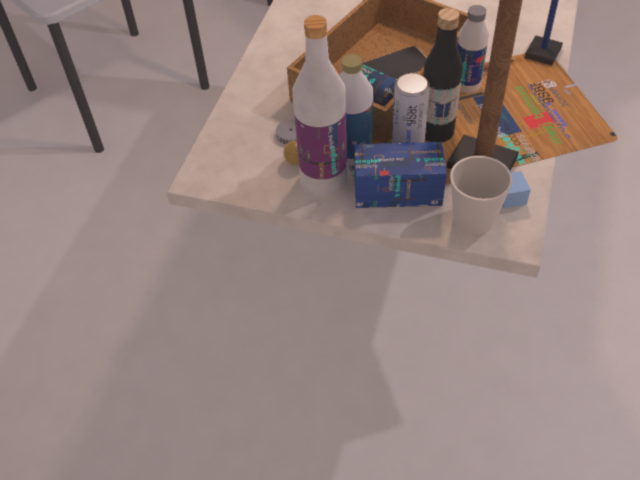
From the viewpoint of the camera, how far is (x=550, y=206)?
6.501 ft

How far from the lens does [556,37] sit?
1.45 metres

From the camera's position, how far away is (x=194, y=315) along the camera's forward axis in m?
1.81

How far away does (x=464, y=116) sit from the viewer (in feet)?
4.33

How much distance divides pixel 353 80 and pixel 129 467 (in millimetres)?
947

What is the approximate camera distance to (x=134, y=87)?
7.700 feet

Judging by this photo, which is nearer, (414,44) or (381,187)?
(381,187)

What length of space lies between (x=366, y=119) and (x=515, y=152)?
253mm

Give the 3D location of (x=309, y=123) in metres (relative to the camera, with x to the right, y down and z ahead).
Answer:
(-0.015, -0.167, 1.098)

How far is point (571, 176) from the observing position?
80.48 inches

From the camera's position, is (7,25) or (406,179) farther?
(7,25)

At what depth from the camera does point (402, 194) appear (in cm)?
117.2

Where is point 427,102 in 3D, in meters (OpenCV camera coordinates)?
(0.167, -0.214, 1.191)

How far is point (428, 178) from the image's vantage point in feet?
3.75

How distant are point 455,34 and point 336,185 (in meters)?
0.29

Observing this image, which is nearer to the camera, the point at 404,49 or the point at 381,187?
the point at 381,187

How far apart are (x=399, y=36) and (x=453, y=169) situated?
45.0cm
